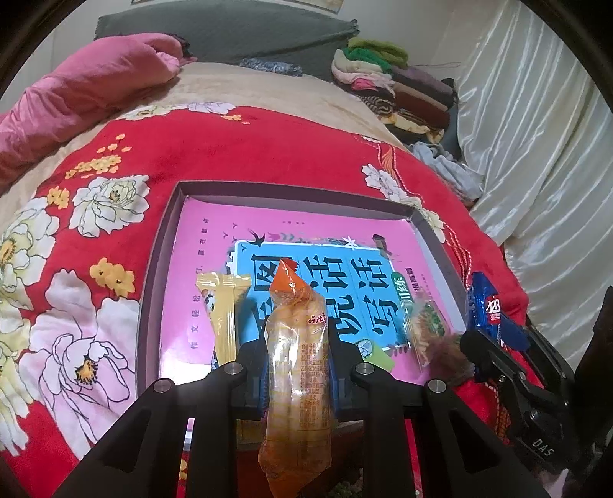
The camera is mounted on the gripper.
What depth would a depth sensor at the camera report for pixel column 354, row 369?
around 7.7cm

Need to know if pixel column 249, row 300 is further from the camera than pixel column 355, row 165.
no

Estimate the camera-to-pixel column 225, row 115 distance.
around 40.9cm

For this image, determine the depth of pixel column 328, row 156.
around 38.8cm

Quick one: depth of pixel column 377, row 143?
around 52.1cm

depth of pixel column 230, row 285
around 15.5cm

